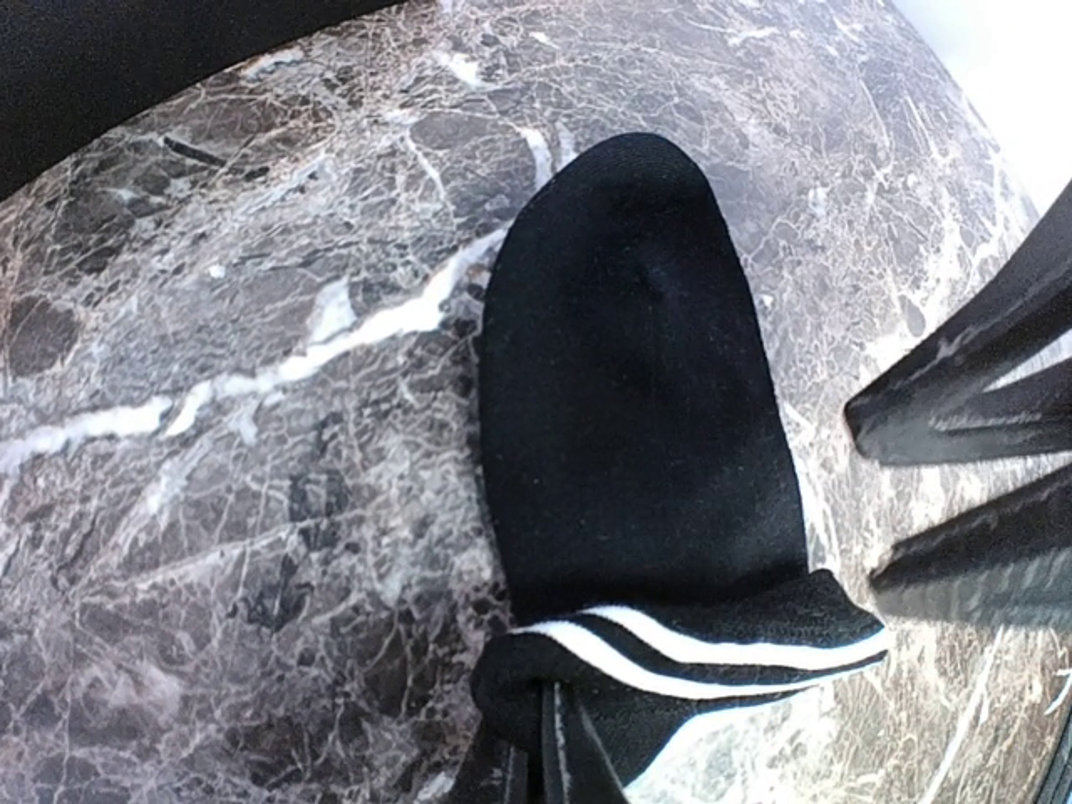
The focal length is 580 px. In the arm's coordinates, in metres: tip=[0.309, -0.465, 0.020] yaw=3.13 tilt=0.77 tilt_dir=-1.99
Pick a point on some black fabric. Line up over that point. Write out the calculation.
Black fabric: pixel (84, 62)
Where the gripper would land: (524, 702)
Error right in the image: about -0.096 m
Error up in the image: about 0.110 m
Image right, in the arm's axes = (cos(yaw), sin(yaw)) = (cos(3.13), sin(3.13)) = (-1.000, 0.012)
Image up, in the arm's axes = (-sin(yaw), cos(yaw)) = (-0.012, -1.000)
Move = error right * image right + error up * image up = -0.096 * (-1.000, 0.012) + 0.110 * (-0.012, -1.000) = (0.095, -0.111) m
Goal = tip + move = (0.309, -0.465) + (0.095, -0.111) = (0.404, -0.576) m
Distance to move = sqrt(0.095^2 + (-0.111)^2) = 0.146 m
Lined up before moving (within 0.02 m)? 0.146 >= 0.02, so no
